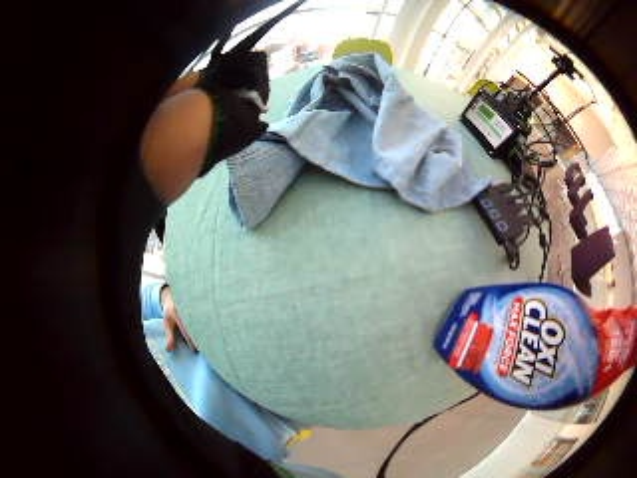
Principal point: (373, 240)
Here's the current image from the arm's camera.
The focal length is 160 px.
pixel (327, 192) z distance from camera (metres): 0.17
lens-to-pixel (407, 116) distance (metres): 0.17
depth of pixel (389, 208) (metres): 0.17
nearer to lens (pixel (261, 283) / pixel (482, 126)): pixel (261, 283)
